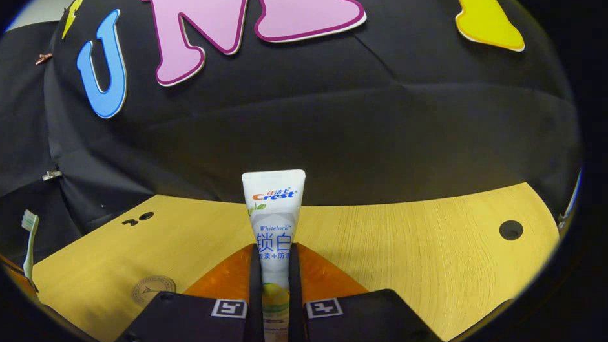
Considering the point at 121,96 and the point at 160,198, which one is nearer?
the point at 121,96

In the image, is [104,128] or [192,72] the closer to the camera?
[192,72]

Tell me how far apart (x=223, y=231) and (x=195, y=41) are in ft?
1.310

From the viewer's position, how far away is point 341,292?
0.080 m

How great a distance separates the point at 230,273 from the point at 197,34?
0.354m

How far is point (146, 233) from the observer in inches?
15.21

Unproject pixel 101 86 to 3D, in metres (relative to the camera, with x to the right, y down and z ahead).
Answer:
(-0.529, -0.245, 0.300)

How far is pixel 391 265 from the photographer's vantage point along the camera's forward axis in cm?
22.5

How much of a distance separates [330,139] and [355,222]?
16.1cm

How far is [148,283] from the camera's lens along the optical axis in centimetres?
22.5

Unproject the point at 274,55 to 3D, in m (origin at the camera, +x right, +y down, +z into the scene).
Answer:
(-0.036, -0.179, 0.242)

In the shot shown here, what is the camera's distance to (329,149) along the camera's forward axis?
0.319m

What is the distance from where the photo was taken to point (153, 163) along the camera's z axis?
0.462m

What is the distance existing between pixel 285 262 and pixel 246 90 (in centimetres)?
27.0

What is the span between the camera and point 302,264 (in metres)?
0.111

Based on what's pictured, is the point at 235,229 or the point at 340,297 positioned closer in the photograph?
the point at 340,297

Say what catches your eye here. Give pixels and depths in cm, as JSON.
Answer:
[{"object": "toothpaste", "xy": [273, 218], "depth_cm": 13.9}]

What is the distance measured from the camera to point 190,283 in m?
0.238
